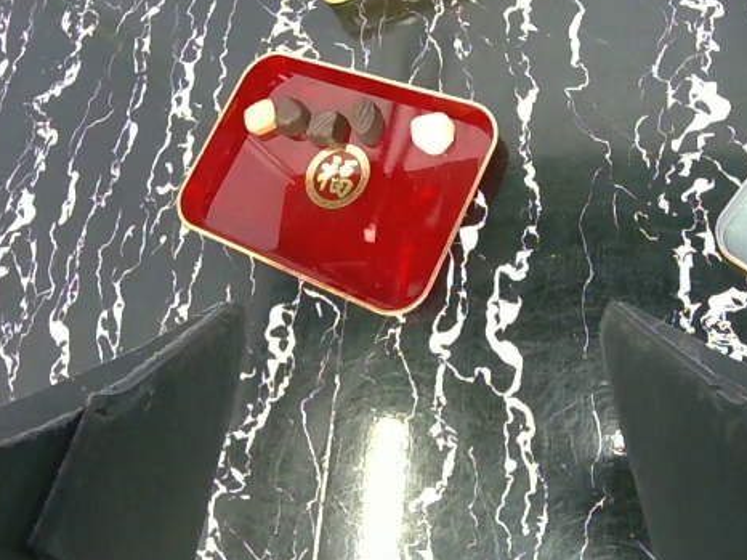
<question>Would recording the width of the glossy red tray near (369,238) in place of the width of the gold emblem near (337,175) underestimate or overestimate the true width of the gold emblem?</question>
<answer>overestimate</answer>
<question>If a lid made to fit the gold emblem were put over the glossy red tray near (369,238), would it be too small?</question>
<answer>yes</answer>
